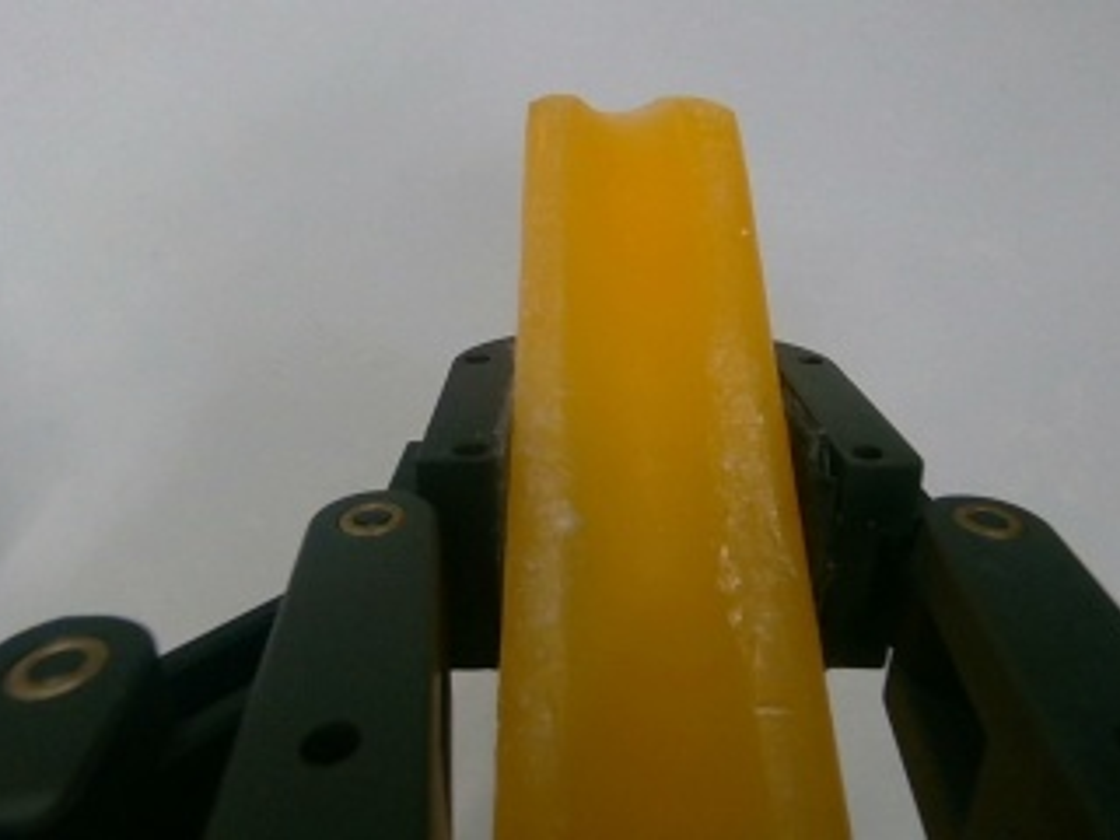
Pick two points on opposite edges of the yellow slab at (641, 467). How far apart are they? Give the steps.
Actual span ≈ 3.2 cm
Opposite edges: (509, 467), (792, 467)
Apparent span = 792 - 509 = 283 px
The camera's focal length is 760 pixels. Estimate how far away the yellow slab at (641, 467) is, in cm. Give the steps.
Depth = focal length * actual span / apparent span = 760 * 3.2 / 283 = 8.6 cm
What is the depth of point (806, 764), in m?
0.067
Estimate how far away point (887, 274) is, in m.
0.208
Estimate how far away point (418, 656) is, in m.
0.060
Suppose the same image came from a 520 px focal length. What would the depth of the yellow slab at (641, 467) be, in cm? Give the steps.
Depth = focal length * actual span / apparent span = 520 * 3.2 / 283 = 5.9 cm
